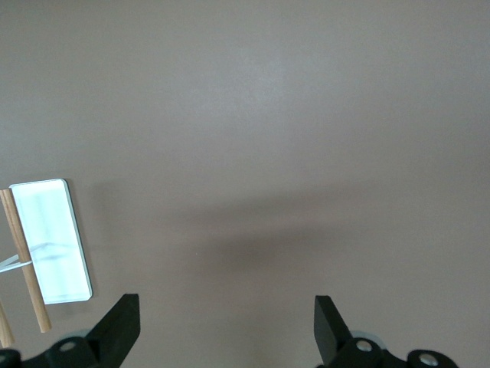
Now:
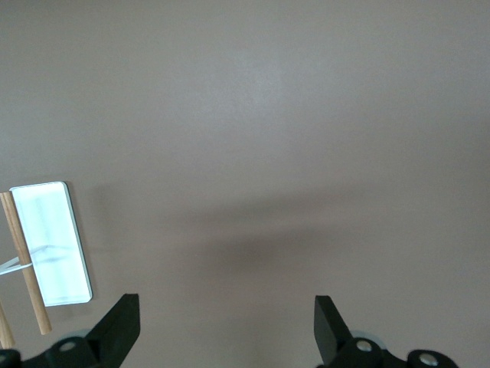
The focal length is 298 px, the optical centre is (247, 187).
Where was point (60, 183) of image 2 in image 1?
[60, 180]
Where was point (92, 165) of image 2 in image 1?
[92, 162]
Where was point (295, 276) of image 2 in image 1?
[296, 275]
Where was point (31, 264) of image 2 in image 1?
[30, 262]
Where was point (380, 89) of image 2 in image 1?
[384, 87]
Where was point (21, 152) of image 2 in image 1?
[20, 149]
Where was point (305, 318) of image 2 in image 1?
[305, 317]
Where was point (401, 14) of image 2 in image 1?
[405, 11]
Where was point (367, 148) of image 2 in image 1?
[369, 146]
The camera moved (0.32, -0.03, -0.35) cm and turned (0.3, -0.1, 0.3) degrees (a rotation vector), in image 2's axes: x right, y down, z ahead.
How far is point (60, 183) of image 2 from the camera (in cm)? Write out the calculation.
Same point in image 1: (60, 180)
Lens distortion: small
With the camera's turn undone = (60, 180) rotated by (-0.3, 0.1, -0.3) degrees = (61, 183)
Disparity in x = 61 - 60 = 1 px, too small to triangulate
Depth ≈ 53.9 cm
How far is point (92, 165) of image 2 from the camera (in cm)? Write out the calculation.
Same point in image 1: (92, 162)
Lens distortion: small
With the camera's turn undone = (92, 162) rotated by (-0.3, 0.1, -0.3) degrees = (93, 164)
Disparity in x = 93 - 92 = 1 px, too small to triangulate
Depth ≈ 53.6 cm
